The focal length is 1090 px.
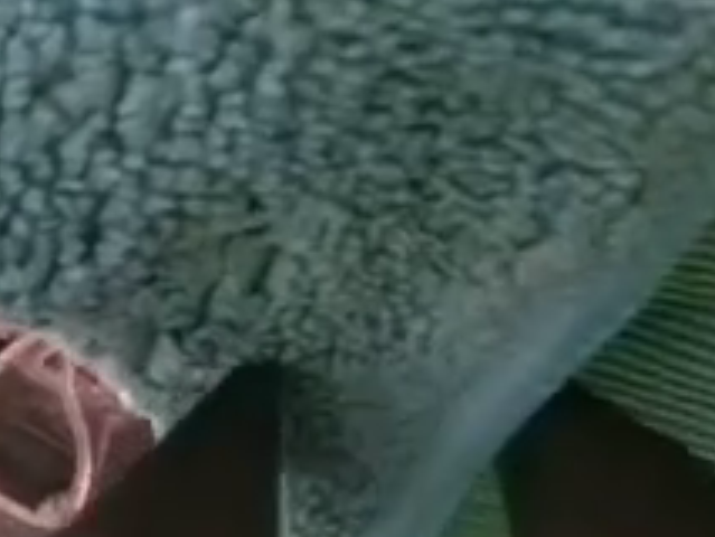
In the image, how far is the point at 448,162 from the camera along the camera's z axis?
89mm

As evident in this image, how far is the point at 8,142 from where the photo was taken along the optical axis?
0.09 metres

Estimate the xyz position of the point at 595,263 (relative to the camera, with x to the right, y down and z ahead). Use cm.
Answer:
(1.9, 0.0, 9.0)

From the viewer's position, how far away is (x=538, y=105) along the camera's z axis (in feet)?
0.28

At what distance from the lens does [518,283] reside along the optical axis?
9.2 cm

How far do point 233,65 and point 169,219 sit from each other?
1.6 cm

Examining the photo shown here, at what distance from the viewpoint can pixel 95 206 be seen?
9.2 cm

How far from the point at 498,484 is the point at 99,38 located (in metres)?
0.06

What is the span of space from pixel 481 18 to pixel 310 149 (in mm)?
17

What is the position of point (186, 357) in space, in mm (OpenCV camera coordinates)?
(-16, 8, 100)

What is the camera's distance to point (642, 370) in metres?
0.10

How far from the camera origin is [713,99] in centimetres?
8.4

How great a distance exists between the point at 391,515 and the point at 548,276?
1.09 inches

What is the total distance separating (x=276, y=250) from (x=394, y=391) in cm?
1.7

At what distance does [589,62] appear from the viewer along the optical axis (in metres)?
0.08

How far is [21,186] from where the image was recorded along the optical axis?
0.09 m

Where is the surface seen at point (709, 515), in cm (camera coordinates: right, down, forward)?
(2.3, 1.6, 7.4)
